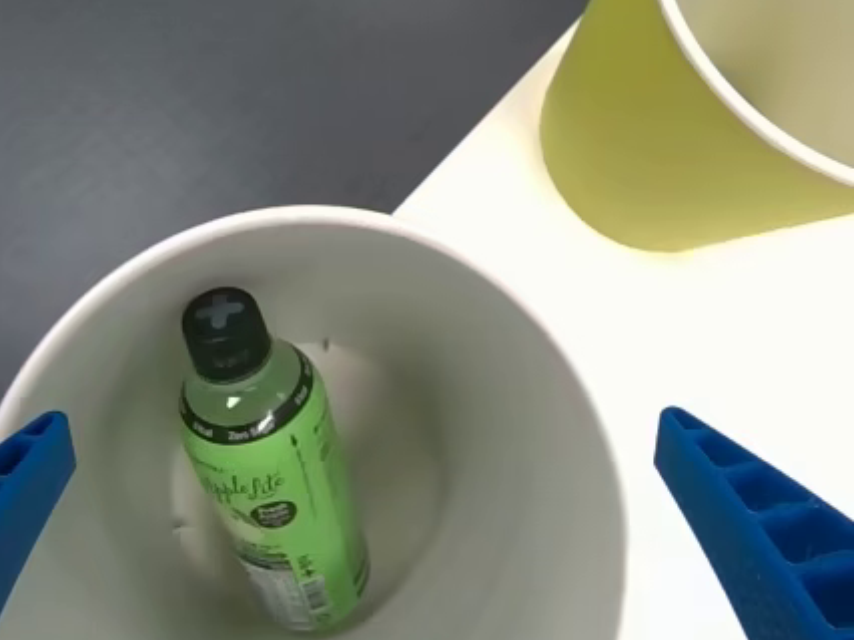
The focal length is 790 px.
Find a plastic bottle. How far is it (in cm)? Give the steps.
Pixel: (269, 486)
Edges: (199, 478), (339, 443)
Size in the image = √((339 − 199)² + (478 − 443)²) = 144 px
Actual size ≈ 6.1 cm
Distance = focal length × actual size ÷ size in the image = 790 × 6.1 ÷ 144 = 33.5 cm
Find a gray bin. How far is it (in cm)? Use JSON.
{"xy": [494, 608], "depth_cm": 33.3}
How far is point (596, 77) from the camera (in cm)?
39.5
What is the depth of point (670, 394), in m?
0.495
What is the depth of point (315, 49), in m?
1.371
